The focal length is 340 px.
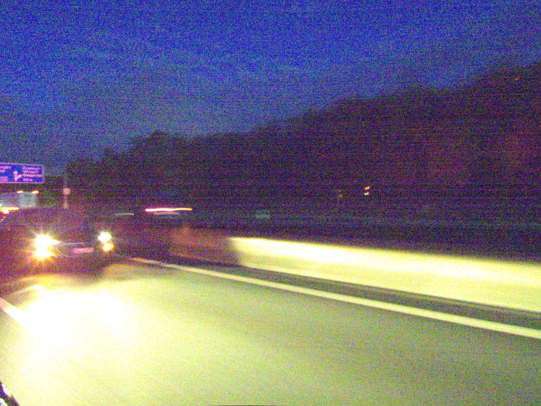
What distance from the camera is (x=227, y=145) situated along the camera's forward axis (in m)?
41.2

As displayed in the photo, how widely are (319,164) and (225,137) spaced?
1306 cm

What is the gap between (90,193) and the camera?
65853 mm

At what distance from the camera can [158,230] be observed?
10.9m

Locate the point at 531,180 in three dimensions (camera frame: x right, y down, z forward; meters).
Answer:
(17.70, -1.49, 24.23)

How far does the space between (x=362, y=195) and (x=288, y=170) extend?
30.2 feet

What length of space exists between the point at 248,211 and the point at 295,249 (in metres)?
30.1

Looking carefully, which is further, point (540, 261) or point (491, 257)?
point (491, 257)

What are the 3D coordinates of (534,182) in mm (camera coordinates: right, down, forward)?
(18613, -1445, 25273)

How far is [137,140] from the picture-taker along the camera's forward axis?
72.1 m

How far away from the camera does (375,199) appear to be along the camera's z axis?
3053cm

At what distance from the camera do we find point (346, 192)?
33.0 m

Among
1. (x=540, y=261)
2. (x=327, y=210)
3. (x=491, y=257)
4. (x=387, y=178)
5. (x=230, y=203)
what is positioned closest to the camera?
(x=540, y=261)

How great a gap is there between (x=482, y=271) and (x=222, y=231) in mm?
5793

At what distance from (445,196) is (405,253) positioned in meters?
23.8

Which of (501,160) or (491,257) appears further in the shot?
(501,160)

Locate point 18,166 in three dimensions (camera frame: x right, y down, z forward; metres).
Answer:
(-48.26, -6.74, 61.45)

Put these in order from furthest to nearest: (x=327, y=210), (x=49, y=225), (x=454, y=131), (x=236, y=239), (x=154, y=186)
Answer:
(x=154, y=186) → (x=327, y=210) → (x=454, y=131) → (x=49, y=225) → (x=236, y=239)

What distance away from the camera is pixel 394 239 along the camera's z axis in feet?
20.9

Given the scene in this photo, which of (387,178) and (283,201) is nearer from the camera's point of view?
(387,178)

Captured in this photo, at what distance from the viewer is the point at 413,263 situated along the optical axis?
6078 millimetres

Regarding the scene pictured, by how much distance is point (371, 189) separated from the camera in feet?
101

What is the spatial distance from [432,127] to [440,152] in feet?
15.9
